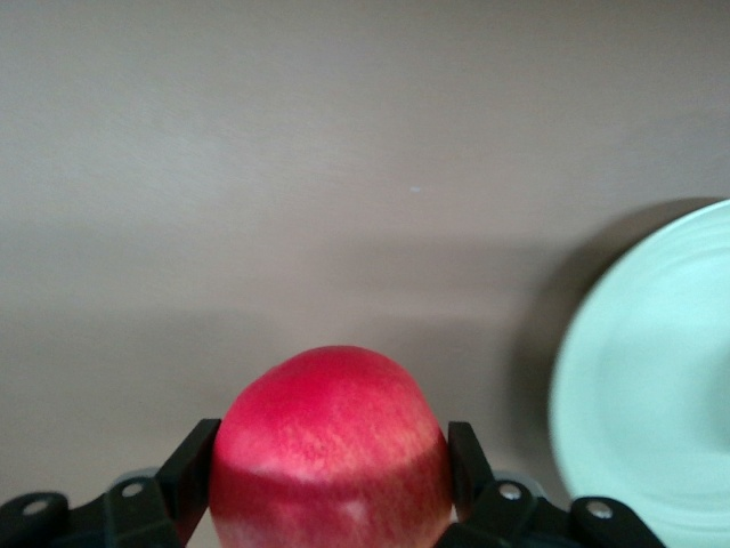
the red fruit @ (331, 445) depth estimate: 5 in
deeper of the spot at (380, 443) and the spot at (673, 225): The spot at (673, 225)
depth to the spot at (447, 404): 11 in
the spot at (331, 94) camera depth: 10 in
depth of the spot at (444, 40): 9 in
the spot at (673, 225) ↔ the red fruit @ (331, 445) distance: 8 in
the spot at (434, 134) camera distance: 10 in
the spot at (414, 268) depth: 10 in
